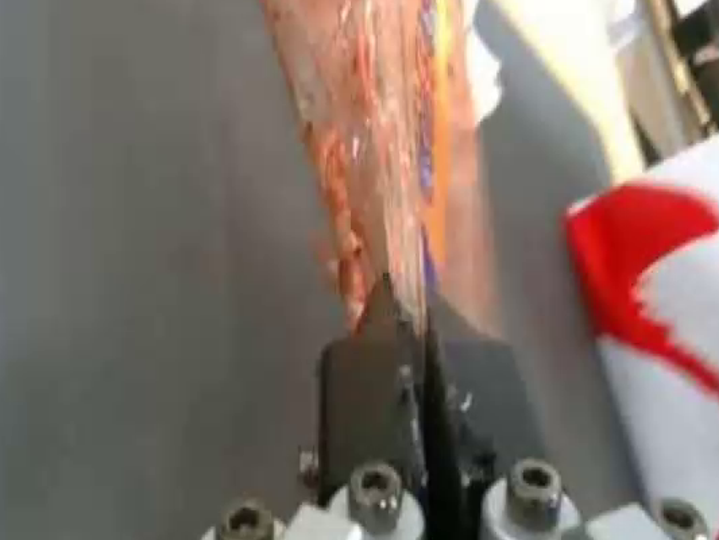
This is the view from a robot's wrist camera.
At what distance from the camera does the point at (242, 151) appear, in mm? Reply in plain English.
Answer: 193 mm.
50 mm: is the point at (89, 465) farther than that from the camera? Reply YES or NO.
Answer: YES
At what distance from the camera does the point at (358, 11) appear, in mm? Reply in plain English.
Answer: Around 138 mm.
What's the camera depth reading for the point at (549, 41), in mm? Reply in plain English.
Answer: I'd say 575 mm.
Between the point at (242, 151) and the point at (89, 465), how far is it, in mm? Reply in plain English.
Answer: That's roughly 89 mm.
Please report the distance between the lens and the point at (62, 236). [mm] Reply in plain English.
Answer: Close to 137 mm.
